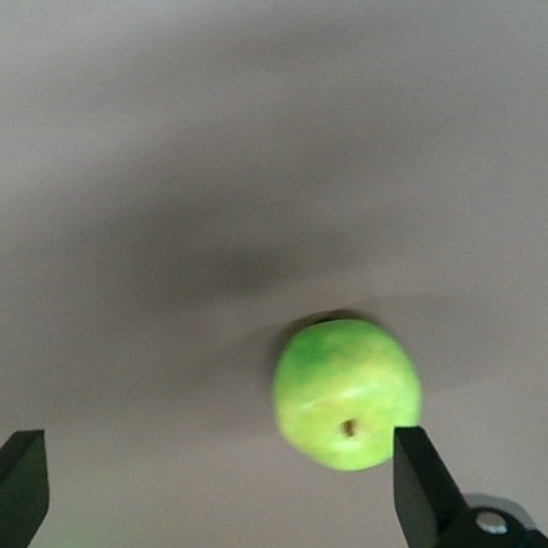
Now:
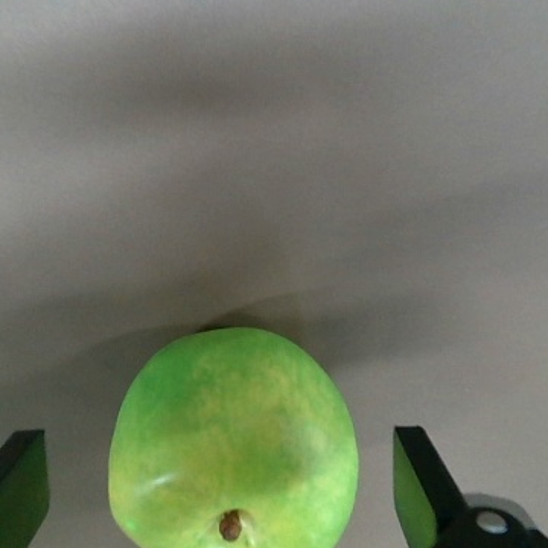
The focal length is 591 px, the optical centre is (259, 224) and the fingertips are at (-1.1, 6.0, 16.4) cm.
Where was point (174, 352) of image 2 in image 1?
[308, 335]
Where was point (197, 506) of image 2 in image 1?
[333, 415]
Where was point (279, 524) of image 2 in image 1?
[378, 426]
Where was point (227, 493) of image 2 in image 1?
[351, 408]
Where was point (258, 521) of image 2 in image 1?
[366, 424]
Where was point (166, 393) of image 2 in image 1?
[310, 356]
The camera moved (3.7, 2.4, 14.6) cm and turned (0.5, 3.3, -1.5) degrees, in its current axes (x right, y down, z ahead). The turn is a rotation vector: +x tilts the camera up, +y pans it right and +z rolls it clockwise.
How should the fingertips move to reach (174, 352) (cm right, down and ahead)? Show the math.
Match in image 1: (308, 335)
Lens distortion: small
With the camera's turn undone = (308, 335) rotated by (-0.5, -3.3, 1.5) degrees = (271, 341)
Shift in x = 271 - 174 = 97 px
Pixels from centre = 271 - 259 = 12 px
Depth = (focal length × move right - pixels from centre × move ahead) / shift = (591 × 3.7 - 12 × 14.6) / 97 = (2186.7 - 175.2) / 97 = 2011.5 / 97 = 20.7 cm
Right of the camera = (x - centre x) × depth / focal length = (174 - 259) × 20.7 / 591 = -3.0 cm
Down from the camera = (y - centre y) × depth / focal length = (352 - 224) × 20.7 / 591 = 4.5 cm
From the fingertips = (right, down, depth) - fingertips = (-3.0, 4.5, 20.7) - (-1.1, 6.0, 16.4) = (-1.9, -1.5, 4.3) cm
Between the fingers? no
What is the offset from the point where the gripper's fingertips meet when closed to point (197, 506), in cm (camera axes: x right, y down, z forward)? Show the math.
Match in image 1: (333, 415)
Lens distortion: small
With the camera's turn undone = (333, 415) rotated by (-0.5, -3.3, 1.5) degrees = (294, 421)
Shift in x = 294 - 197 = 97 px
Pixels from centre = 294 - 259 = 35 px
Depth = (focal length × move right - pixels from centre × move ahead) / shift = (591 × 3.7 - 35 × 14.6) / 97 = (2186.7 - 511) / 97 = 1675.7 / 97 = 17.3 cm
Right of the camera = (x - centre x) × depth / focal length = (197 - 259) × 17.3 / 591 = -1.8 cm
Down from the camera = (y - centre y) × depth / focal length = (506 - 224) × 17.3 / 591 = 8.3 cm
From the fingertips = (right, down, depth) - fingertips = (-1.8, 8.3, 17.3) - (-1.1, 6.0, 16.4) = (-0.7, 2.3, 0.9) cm
Between the fingers? no
